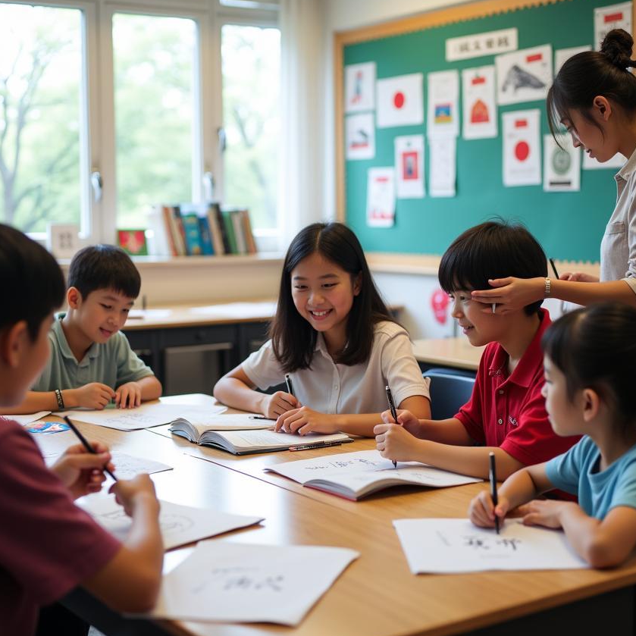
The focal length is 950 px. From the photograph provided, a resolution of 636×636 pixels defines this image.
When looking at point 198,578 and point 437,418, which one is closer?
point 198,578

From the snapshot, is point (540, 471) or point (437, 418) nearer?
point (540, 471)

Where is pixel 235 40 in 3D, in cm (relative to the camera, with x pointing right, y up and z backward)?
(-47, 157, -534)

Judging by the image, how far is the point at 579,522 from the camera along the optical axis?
4.48ft

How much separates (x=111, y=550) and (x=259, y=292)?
4308 mm

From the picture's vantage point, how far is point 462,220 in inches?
185

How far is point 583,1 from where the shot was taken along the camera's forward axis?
4.03 metres

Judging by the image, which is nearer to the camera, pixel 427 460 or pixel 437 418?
pixel 427 460

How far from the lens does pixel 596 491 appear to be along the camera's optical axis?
4.85ft

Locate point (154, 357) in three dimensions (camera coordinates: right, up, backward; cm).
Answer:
(-71, -17, -409)

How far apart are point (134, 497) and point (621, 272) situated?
4.66 ft

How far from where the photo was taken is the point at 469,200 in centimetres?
466

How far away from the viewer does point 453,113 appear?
15.4 ft

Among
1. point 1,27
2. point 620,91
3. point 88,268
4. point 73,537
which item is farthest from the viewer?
point 1,27

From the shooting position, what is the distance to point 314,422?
2.19 metres

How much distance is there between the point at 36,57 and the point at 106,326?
2.64m

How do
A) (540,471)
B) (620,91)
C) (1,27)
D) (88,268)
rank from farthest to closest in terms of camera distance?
(1,27) > (88,268) > (620,91) > (540,471)

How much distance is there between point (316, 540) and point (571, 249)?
3033 millimetres

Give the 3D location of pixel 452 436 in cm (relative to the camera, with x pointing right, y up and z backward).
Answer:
(29, -26, -209)

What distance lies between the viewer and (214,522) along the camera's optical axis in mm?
1494

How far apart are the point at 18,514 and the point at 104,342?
1660 mm

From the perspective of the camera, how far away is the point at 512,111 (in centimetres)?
439

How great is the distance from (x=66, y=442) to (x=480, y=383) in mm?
945
